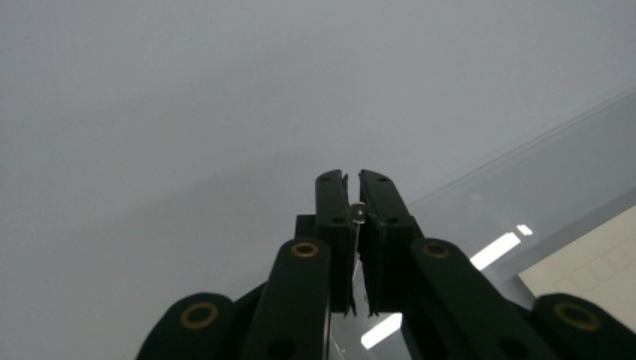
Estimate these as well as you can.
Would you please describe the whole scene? A black robotic gripper reaches in from the bottom of the photo, with a small shiny metal piece visible between its jaws. Behind it is a plain, pale grey surface, with a clear or glossy sheet reflecting bright light on the right. A cream-coloured, paper-like item with a row of small outlined boxes is partly visible at the right edge.
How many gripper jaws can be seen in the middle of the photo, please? Two jaws.
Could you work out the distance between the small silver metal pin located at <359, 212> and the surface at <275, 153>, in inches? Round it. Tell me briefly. ~5 inches
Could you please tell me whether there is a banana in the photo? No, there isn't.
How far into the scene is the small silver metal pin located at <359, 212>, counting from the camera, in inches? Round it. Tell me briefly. 4 inches.
